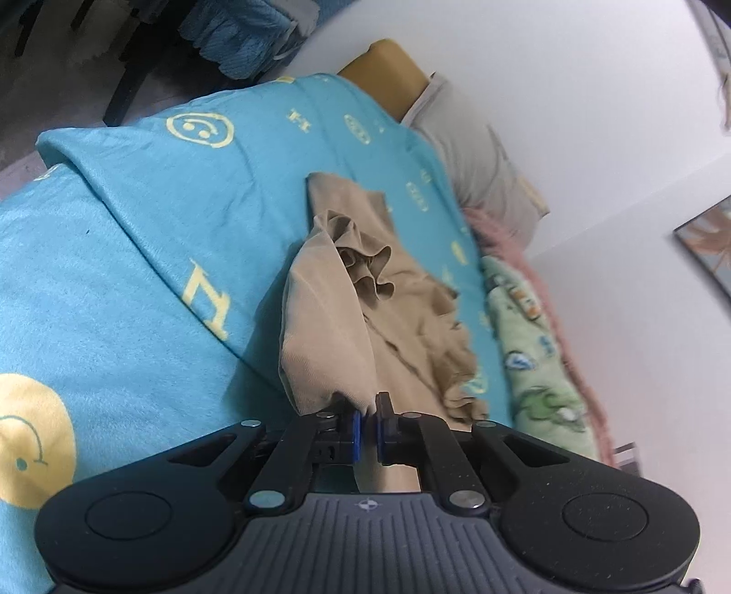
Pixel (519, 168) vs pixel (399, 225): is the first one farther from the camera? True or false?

true

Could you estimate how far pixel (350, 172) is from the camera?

about 18.8 inches

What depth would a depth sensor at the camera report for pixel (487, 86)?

about 37.4 inches

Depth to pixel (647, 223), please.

about 40.0 inches

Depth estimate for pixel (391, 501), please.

about 2.4 inches

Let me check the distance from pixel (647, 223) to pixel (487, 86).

about 33.2 inches

